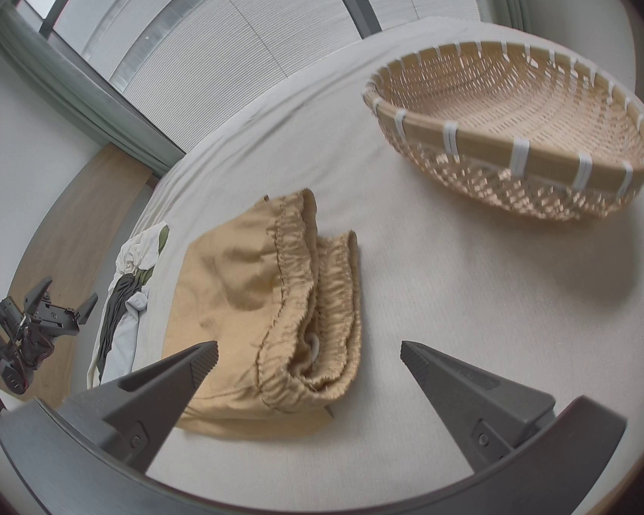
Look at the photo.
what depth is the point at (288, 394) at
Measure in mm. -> That's 88 mm.
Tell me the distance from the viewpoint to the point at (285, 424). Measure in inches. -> Close to 4.8 in.
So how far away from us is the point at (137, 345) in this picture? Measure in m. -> 0.308 m from the camera.
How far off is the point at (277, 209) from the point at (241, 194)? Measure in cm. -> About 18.6 cm.
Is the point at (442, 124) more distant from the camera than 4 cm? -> Yes
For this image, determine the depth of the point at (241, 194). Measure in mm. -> Depth: 323 mm.
